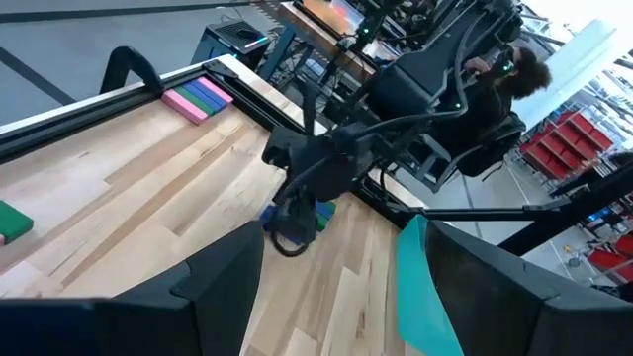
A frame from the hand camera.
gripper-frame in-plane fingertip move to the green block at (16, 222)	11.2 inches to the left, 3.1 inches down
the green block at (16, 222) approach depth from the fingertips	6.3 inches
